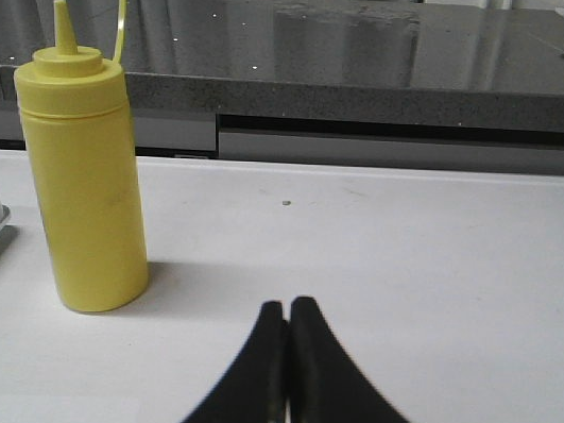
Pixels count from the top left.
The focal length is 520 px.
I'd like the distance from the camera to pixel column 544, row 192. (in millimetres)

551 mm.

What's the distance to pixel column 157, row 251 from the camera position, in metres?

Looks like 0.434 m.

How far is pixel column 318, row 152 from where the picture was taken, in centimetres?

Around 59.6 cm.

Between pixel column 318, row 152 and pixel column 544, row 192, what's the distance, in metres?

About 0.244 m, straight-line.

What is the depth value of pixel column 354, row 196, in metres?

Close to 0.530 m.

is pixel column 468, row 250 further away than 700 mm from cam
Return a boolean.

False

